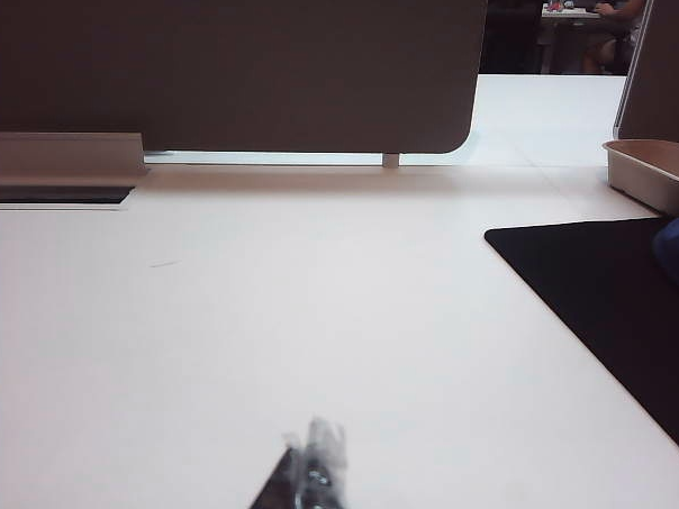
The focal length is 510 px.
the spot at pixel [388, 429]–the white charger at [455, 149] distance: Not in the image
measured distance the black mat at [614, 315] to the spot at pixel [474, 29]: 39 cm
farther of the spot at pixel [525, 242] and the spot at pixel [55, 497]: The spot at pixel [525, 242]
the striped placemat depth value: Not in this picture
